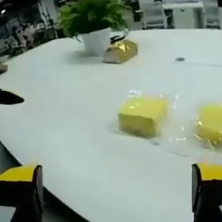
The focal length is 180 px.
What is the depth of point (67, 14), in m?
0.84
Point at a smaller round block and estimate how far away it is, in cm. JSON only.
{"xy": [216, 123], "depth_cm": 27.7}
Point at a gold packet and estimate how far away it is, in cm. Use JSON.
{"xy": [121, 51], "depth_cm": 73.8}
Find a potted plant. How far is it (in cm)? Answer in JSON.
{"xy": [93, 16], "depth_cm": 77.8}
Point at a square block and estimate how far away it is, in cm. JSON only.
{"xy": [143, 115], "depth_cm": 34.1}
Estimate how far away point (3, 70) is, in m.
1.26
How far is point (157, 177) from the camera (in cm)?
25.3
